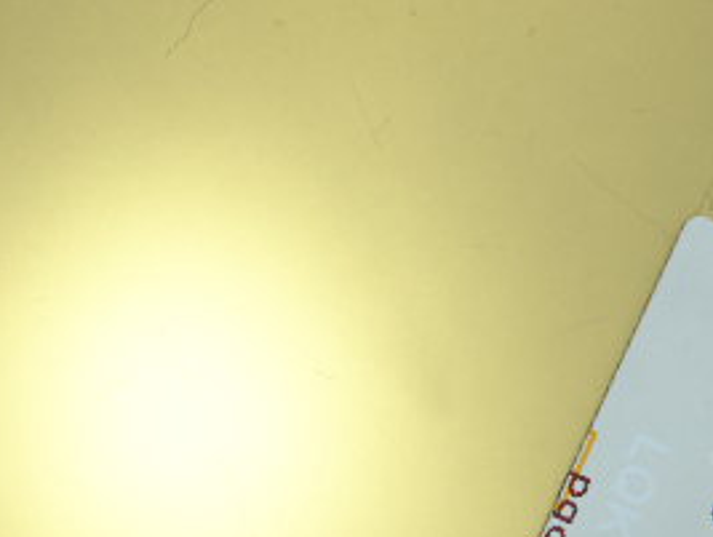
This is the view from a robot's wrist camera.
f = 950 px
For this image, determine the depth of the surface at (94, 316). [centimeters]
12 centimeters.
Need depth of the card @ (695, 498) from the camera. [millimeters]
161 millimeters.
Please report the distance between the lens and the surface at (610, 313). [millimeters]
152 millimeters.
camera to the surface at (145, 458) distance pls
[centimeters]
13 centimeters.
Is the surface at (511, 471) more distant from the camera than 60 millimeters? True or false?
True.
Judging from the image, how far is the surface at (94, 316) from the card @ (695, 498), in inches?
4 inches.
